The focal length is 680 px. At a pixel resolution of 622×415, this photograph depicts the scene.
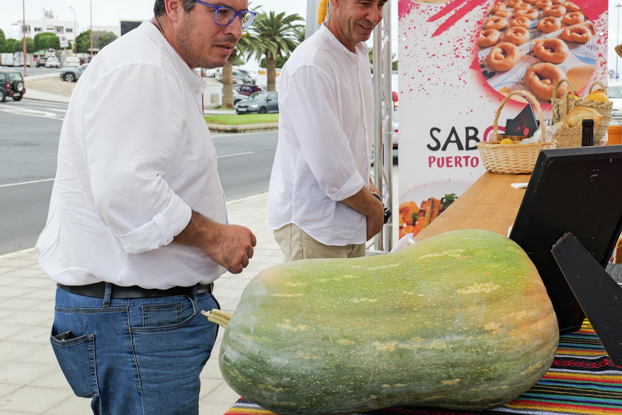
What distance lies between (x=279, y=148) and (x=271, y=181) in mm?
171

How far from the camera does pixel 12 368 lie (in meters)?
4.32

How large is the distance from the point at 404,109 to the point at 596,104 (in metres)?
2.46

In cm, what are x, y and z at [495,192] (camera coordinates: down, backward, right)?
(-7, -324, 90)

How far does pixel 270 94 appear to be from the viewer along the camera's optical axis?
34809 millimetres

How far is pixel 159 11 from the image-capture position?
80.4 inches

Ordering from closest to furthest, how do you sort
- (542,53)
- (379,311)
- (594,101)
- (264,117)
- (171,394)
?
(379,311), (171,394), (594,101), (542,53), (264,117)

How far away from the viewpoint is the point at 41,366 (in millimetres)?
4365

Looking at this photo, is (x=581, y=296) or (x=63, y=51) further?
(x=63, y=51)

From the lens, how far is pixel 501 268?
1.13 metres

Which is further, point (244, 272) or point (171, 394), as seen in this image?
point (244, 272)

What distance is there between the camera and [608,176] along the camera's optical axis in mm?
1227

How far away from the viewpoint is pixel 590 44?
5.49 meters

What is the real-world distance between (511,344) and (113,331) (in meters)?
1.23

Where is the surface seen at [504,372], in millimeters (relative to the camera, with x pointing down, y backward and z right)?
(256, -1055, 301)

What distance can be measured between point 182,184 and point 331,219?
1189mm

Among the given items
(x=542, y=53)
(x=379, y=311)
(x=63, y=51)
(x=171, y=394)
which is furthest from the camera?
(x=63, y=51)

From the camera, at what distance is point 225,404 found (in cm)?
373

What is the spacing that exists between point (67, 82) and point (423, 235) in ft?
166

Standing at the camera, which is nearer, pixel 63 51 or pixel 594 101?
pixel 594 101

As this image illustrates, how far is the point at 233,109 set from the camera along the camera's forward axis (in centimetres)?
4054

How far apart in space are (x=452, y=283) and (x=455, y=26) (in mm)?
5104

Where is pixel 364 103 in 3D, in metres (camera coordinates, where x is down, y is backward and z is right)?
(-0.50, -3.21, 0.26)
